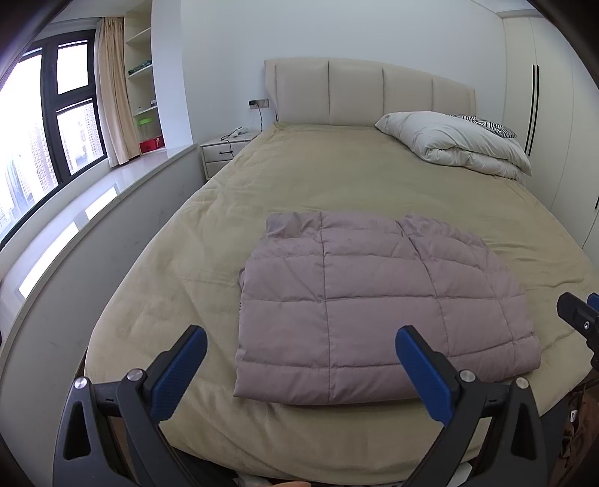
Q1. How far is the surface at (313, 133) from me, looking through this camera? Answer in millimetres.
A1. 1414 millimetres

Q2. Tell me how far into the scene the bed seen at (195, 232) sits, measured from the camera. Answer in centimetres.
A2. 51.4 centimetres

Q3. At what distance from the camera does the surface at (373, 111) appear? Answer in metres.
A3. 1.487 metres

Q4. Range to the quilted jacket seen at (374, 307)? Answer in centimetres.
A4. 25.0 centimetres

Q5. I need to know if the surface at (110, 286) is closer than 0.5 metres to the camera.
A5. no

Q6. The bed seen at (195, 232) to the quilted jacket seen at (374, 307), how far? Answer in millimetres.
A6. 446 millimetres

